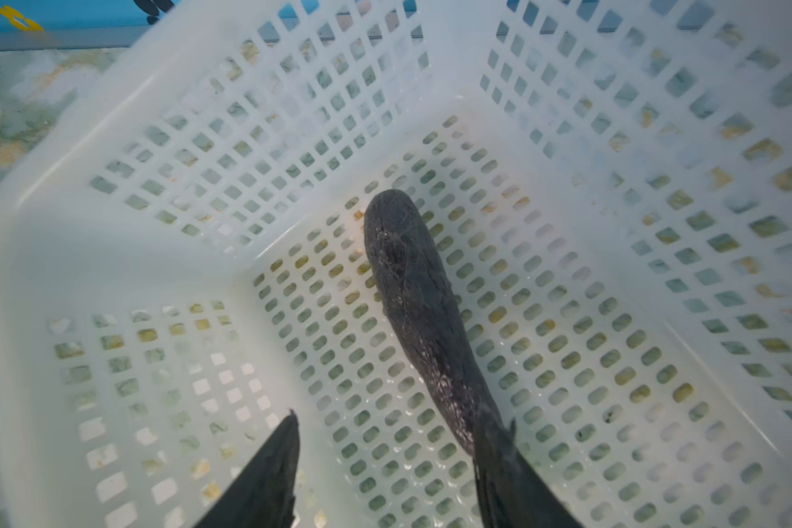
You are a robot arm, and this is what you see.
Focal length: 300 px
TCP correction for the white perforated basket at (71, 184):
Left: 126 mm, up: 59 mm
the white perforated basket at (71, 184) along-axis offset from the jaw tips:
59 mm
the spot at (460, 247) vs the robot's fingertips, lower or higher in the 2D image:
Higher
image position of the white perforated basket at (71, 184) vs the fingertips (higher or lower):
Higher
